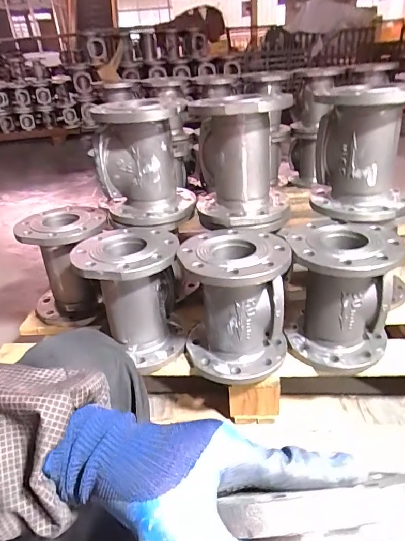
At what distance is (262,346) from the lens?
733mm

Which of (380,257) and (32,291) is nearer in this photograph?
(380,257)

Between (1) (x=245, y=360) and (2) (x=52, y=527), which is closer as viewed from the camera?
(2) (x=52, y=527)

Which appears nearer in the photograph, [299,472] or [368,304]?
[299,472]

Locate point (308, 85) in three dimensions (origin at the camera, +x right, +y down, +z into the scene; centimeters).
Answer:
(38.5, -67.3, 141.3)

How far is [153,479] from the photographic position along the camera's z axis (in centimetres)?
21.4

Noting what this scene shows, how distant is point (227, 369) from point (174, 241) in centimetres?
25.8

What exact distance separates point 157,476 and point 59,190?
2.349 meters

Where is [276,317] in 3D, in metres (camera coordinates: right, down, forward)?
(0.132, 0.084, 0.693)

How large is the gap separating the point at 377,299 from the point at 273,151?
3.369 ft

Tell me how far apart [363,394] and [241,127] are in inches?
24.22

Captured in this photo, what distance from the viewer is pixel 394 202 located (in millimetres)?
739

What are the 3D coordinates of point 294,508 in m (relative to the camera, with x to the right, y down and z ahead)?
(0.050, 0.128, 0.209)

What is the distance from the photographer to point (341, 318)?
0.695 m

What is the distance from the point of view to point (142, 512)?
0.202 m

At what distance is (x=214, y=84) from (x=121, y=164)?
0.767m

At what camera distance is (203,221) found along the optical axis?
84.8cm

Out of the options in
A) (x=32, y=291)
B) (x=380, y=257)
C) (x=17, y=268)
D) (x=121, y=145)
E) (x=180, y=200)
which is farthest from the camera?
(x=17, y=268)

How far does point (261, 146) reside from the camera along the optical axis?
2.380 ft

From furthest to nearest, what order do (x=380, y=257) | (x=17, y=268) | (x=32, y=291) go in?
(x=17, y=268), (x=32, y=291), (x=380, y=257)

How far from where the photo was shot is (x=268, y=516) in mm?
208

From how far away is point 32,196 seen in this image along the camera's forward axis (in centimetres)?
229.2

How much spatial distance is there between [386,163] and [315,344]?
0.366m
